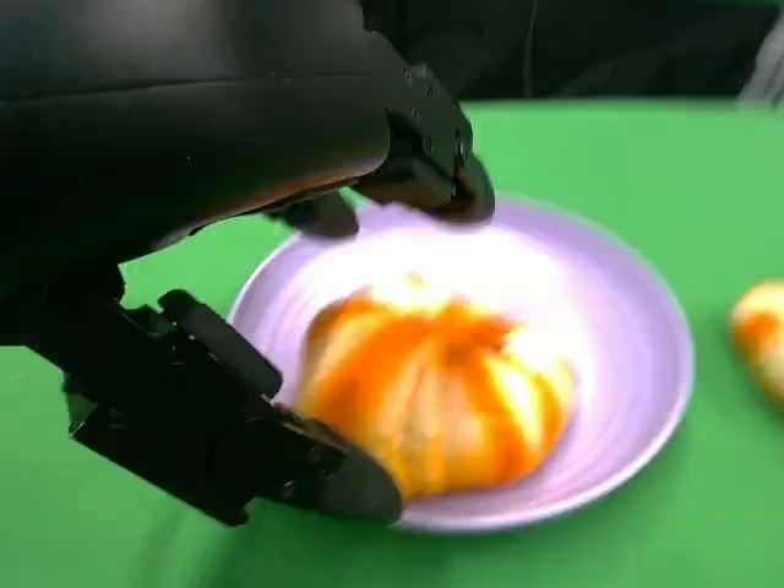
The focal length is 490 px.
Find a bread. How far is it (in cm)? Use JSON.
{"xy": [428, 392], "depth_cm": 16.0}
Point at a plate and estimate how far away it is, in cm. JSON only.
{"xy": [638, 355], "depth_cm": 21.4}
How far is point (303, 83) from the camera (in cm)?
7.4
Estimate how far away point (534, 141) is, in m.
0.42
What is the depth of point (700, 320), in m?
0.25
